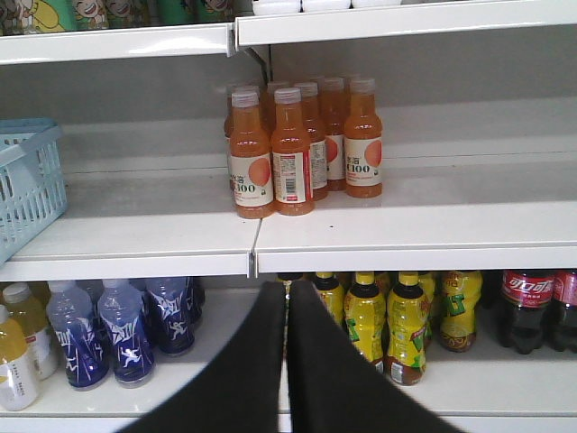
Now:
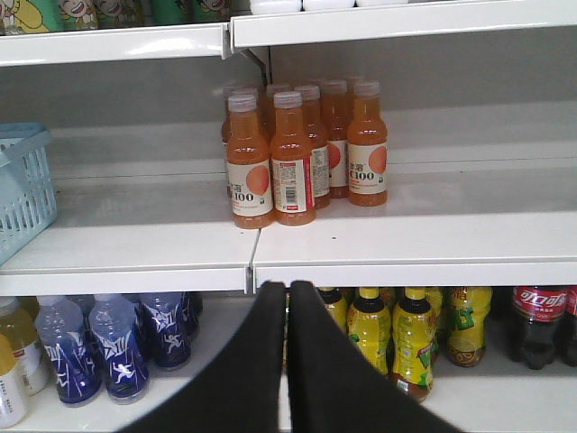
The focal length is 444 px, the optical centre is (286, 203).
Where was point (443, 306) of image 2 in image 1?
[435, 293]
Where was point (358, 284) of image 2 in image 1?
[354, 269]
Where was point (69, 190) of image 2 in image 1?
[77, 184]
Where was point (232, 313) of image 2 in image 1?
[233, 303]
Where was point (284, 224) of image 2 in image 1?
[284, 214]
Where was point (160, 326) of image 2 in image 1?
[165, 313]
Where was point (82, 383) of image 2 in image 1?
[91, 368]
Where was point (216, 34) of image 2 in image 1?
[221, 34]
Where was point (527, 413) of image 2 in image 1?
[516, 394]
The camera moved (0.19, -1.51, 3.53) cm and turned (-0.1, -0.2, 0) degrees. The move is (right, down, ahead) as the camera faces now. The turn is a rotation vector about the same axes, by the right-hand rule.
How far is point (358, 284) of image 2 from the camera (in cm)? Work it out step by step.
In image 1: (354, 269)
Lens distortion: small
Corrected for the turn = (354, 269) rotated by (0.1, 0.2, 0) degrees = (356, 268)
Disparity in y = 268 - 284 = -16 px
Pixels from centre = 268 - 203 = 65 px
Depth = (focal length * move down - pixels from centre * move ahead) / disparity = (444 * (-1.51) - 65 * 3.53) / (-16) = (-670.44 - 229.45) / (-16) = -899.89 / (-16) = 56.2 cm
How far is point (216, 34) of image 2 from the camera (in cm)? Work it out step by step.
In image 1: (221, 34)
Lens distortion: small
Corrected for the turn = (221, 34) rotated by (0.1, 0.2, 0) degrees = (223, 33)
Disparity in x = 223 - 216 = 7 px, too small to triangulate
Estimated depth ~ 46.5 cm
